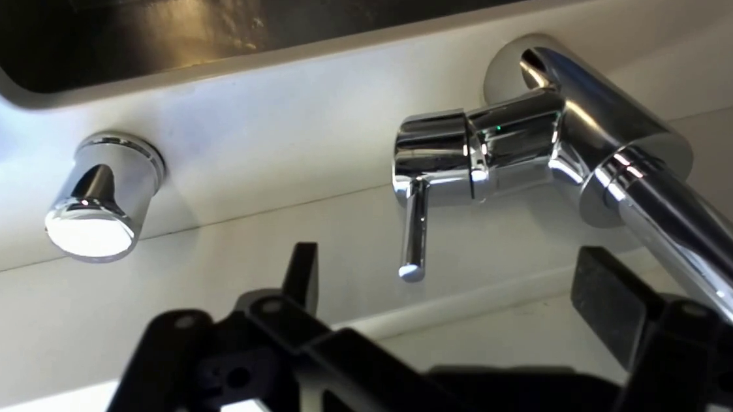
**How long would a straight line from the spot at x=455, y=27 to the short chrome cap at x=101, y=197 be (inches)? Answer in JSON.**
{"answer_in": 7.9}

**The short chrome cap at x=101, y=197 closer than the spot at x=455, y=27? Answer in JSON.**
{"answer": true}

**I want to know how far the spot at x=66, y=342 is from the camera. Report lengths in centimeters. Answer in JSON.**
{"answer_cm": 25.0}

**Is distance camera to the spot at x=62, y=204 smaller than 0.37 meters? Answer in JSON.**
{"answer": true}

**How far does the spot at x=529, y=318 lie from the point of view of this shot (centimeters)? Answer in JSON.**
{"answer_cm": 26.3}

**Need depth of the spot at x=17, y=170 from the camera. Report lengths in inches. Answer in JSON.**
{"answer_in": 9.9}

